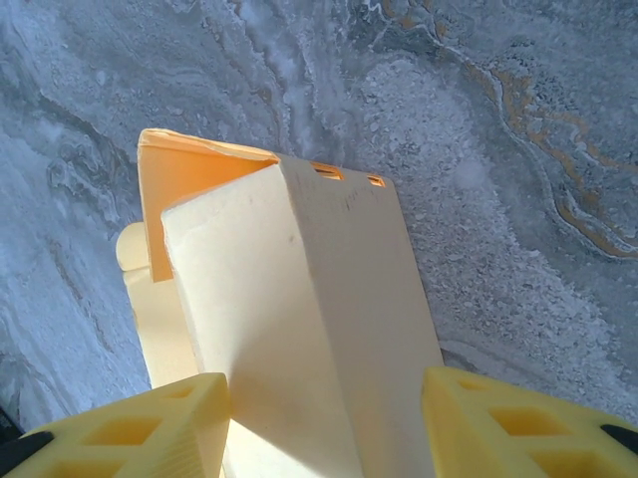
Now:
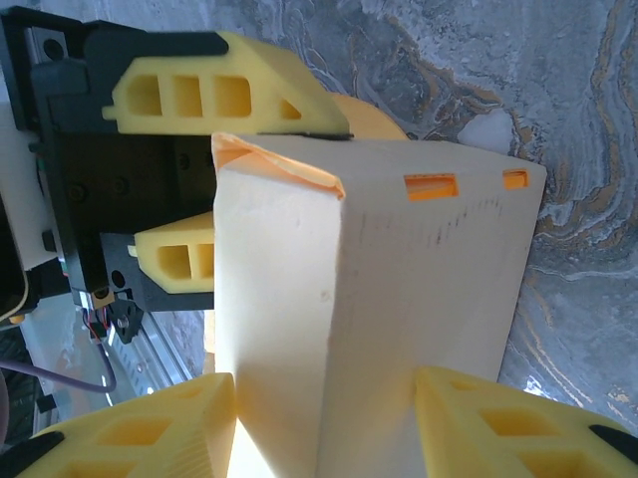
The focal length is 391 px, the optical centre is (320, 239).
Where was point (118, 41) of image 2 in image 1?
moved
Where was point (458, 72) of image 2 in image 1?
hidden
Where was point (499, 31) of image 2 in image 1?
hidden
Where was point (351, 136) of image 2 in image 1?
moved
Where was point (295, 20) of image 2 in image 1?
[124, 206]
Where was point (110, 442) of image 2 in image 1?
on the gripper
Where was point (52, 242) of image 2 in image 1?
out of view
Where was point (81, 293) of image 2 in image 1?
out of view
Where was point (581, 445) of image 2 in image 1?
on the gripper
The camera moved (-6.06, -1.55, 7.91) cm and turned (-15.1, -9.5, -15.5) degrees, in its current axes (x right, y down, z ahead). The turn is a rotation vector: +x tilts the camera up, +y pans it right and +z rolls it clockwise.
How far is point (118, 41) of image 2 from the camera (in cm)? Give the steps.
Same point in image 1: it moved, so can't triangulate
Depth ≈ 10.1 cm
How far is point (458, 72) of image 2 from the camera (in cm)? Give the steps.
Same point in image 1: hidden, so can't triangulate
Depth ≈ 14.6 cm
